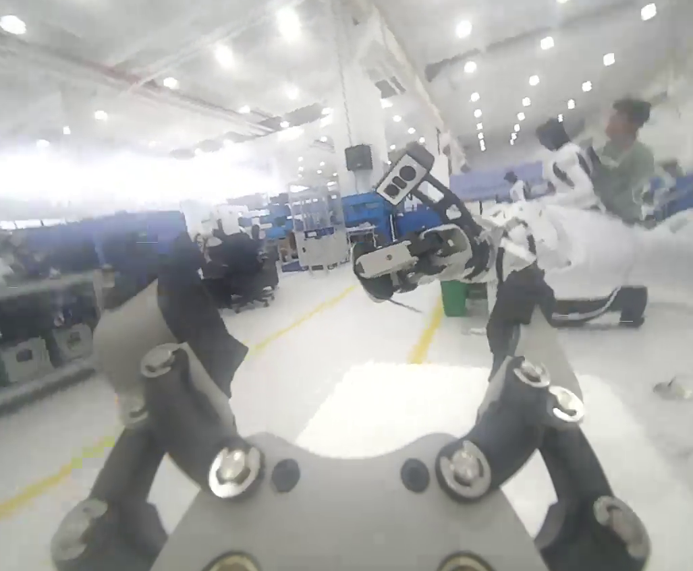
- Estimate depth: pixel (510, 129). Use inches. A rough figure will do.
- 411 inches
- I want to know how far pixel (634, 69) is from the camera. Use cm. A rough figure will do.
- 829 centimetres
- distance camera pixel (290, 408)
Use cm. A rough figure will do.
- 196 centimetres
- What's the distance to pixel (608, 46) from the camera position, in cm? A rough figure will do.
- 820 centimetres
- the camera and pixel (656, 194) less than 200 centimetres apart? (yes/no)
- No
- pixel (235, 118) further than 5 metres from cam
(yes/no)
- Yes
